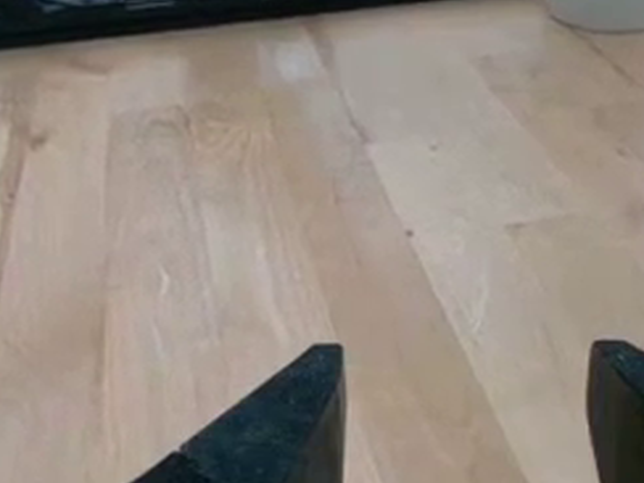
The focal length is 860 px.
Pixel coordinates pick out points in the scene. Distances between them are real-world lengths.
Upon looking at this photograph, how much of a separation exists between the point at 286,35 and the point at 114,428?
1.221 feet

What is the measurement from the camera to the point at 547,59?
22.33 inches

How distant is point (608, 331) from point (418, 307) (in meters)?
0.08

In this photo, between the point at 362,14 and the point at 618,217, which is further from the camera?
the point at 362,14

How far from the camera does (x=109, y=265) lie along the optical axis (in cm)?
40.2

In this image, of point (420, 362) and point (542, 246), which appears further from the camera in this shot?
point (542, 246)

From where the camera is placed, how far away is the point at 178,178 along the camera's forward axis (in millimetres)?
464

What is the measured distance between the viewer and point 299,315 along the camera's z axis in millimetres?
366

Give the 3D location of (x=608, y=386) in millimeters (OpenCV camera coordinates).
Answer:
(33, 17, 97)

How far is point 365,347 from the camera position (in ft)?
1.14

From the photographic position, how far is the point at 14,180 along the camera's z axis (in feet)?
1.54

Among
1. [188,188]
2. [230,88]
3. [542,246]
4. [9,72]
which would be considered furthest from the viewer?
[9,72]

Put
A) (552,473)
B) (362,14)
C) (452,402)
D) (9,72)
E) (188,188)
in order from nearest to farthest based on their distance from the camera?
1. (552,473)
2. (452,402)
3. (188,188)
4. (9,72)
5. (362,14)

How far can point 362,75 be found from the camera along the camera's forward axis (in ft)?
1.83

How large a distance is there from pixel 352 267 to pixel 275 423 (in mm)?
310

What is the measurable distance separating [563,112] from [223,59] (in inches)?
9.22

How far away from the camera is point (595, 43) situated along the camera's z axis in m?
0.58

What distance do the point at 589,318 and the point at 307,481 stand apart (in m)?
0.30

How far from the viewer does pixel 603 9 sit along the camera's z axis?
0.59 meters

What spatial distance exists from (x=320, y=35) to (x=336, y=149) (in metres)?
0.17

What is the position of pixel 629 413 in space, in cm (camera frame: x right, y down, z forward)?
(3.3, 1.8, 8.9)

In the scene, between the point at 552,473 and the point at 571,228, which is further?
the point at 571,228

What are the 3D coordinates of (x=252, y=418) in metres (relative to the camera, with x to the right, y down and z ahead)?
(-0.006, 0.017, 0.082)
